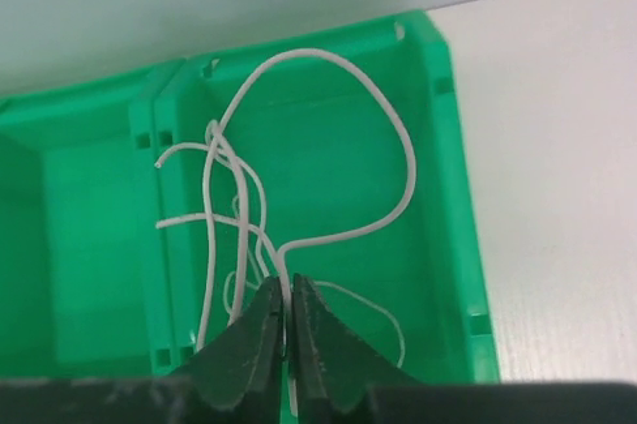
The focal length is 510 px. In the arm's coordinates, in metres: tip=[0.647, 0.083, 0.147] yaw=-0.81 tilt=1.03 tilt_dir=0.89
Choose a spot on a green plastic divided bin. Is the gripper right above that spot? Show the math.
Green plastic divided bin: at (38, 264)
Going straight down, the gripper lands at: (336, 289)
Gap right in the image ≈ -0.169 m
Gap up in the image ≈ 0.014 m
Image right, in the arm's axes = (cos(yaw), sin(yaw)) = (cos(-0.81), sin(-0.81)) = (0.689, -0.724)
Image up, in the arm's axes = (-sin(yaw), cos(yaw)) = (0.724, 0.689)
Move = gap right × image right + gap up × image up = -0.169 × (0.689, -0.724) + 0.014 × (0.724, 0.689) = (-0.106, 0.132) m
New position = tip + move = (0.647, 0.083) + (-0.106, 0.132) = (0.541, 0.215) m
Distance to move = √((-0.106)² + 0.132²) = 0.169 m
Lined up (within 0.02 m)? 0.169 ≥ 0.02, so no
